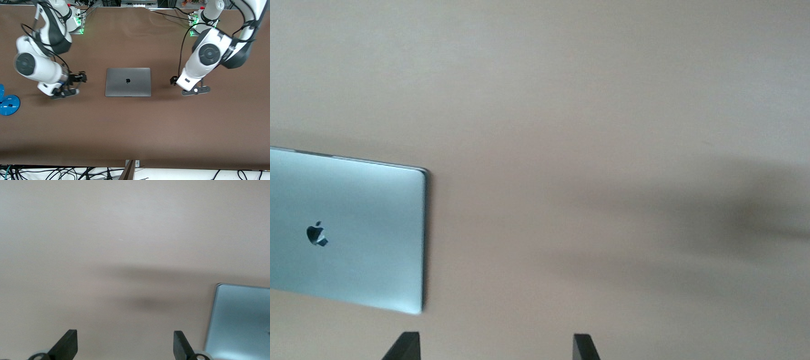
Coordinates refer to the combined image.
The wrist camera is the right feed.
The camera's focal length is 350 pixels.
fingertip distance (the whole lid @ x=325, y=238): 411 mm.
